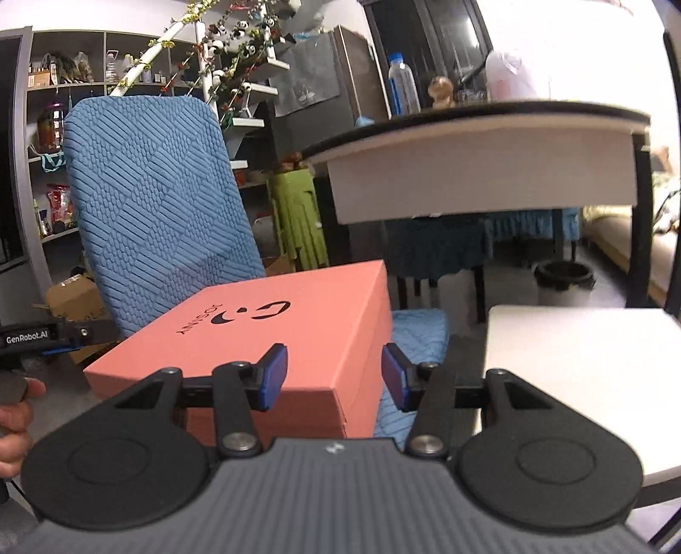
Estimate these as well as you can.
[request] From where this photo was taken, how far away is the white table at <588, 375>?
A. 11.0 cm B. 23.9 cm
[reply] B
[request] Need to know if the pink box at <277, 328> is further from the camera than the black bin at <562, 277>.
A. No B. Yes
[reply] A
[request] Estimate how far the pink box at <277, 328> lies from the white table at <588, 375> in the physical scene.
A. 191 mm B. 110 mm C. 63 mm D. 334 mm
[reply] D
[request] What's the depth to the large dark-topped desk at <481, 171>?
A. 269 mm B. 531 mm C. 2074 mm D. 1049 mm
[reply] B
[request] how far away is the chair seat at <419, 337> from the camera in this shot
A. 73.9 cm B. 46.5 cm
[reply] B
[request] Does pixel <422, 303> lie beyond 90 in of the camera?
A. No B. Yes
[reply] A
